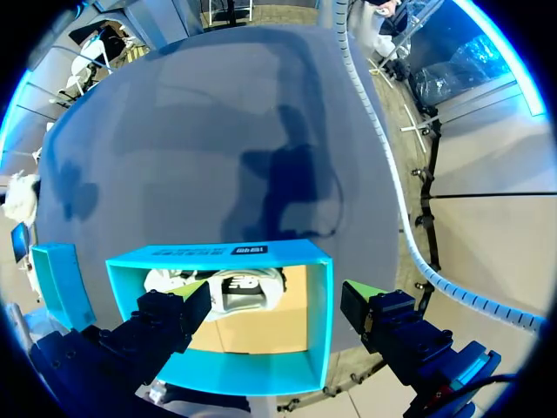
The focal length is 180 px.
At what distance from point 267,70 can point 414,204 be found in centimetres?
148.3

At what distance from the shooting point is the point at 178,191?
0.349 meters

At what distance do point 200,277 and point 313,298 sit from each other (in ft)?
0.666

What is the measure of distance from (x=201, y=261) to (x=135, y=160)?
1.086ft

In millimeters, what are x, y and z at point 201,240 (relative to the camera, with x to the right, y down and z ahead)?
(-156, 57, 354)

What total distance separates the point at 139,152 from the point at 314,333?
0.563 meters

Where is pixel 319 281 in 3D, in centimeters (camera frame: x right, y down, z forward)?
(6.5, 10.5, 26.3)

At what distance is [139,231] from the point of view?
346 mm

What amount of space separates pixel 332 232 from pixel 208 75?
48.2 centimetres

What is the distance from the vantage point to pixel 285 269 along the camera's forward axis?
1.184 feet

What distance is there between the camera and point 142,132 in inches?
13.34

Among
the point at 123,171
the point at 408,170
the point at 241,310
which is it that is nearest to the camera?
the point at 241,310

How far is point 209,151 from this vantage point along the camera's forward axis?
0.351 metres

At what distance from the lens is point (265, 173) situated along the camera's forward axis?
0.358m

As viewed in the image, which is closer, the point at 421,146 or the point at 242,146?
the point at 242,146

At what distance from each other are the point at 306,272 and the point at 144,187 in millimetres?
413

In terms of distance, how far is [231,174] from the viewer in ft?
1.162

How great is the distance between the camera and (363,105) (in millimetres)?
365

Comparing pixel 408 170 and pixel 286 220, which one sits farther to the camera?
pixel 408 170

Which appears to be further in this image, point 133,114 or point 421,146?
point 421,146

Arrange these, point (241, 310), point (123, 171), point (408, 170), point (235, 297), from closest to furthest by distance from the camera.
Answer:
1. point (241, 310)
2. point (235, 297)
3. point (123, 171)
4. point (408, 170)

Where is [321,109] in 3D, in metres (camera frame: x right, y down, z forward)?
(0.100, -0.234, 0.360)

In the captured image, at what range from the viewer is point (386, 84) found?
46.66 inches
